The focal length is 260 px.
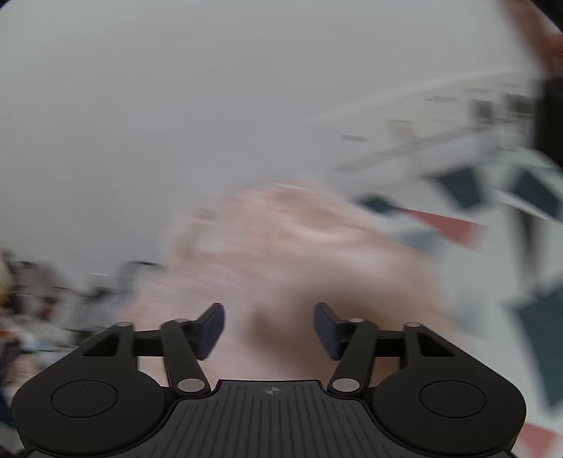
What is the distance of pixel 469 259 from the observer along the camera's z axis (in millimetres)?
254

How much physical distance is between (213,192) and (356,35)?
348 mm

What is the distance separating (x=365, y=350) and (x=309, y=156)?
368 mm

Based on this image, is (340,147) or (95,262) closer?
(340,147)

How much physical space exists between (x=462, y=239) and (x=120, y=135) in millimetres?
562

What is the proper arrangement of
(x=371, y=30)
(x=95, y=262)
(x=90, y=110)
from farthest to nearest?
(x=95, y=262) → (x=90, y=110) → (x=371, y=30)

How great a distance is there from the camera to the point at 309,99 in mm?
338

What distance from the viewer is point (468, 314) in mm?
215

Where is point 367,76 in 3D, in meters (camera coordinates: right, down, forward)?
(0.140, -0.242, 0.302)

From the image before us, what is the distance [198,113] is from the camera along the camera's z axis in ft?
1.20

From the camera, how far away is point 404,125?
339 mm

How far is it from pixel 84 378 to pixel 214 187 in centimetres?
42.3

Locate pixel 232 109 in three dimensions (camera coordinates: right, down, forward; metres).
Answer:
(-0.057, -0.206, 0.358)

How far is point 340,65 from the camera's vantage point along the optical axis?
0.30m

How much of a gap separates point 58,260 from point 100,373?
2.772 ft

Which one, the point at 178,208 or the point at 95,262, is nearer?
the point at 178,208

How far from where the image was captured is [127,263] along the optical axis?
60.1 cm

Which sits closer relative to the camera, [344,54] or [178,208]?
[344,54]

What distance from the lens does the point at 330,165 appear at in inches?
15.74

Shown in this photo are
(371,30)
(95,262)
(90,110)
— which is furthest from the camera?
(95,262)

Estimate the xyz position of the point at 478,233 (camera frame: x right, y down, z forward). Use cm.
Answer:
(27.3, -1.7, 26.7)

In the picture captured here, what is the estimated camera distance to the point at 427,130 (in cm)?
33.5

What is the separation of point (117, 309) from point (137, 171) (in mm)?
363
